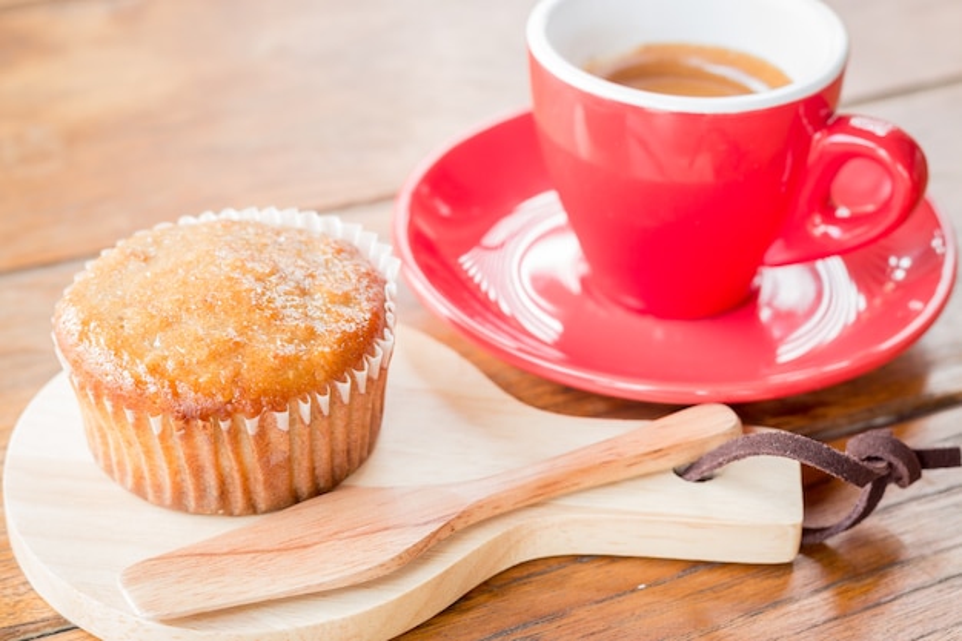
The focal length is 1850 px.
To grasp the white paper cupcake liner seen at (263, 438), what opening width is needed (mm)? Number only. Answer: 57
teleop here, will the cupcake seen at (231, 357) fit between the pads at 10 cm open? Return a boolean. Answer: True
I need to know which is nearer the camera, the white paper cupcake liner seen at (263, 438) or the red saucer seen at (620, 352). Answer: white paper cupcake liner
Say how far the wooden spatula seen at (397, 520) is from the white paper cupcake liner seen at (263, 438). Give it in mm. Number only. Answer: 29
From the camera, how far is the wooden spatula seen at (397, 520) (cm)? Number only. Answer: 33.5
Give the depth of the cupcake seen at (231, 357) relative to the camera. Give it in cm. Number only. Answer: 33.4
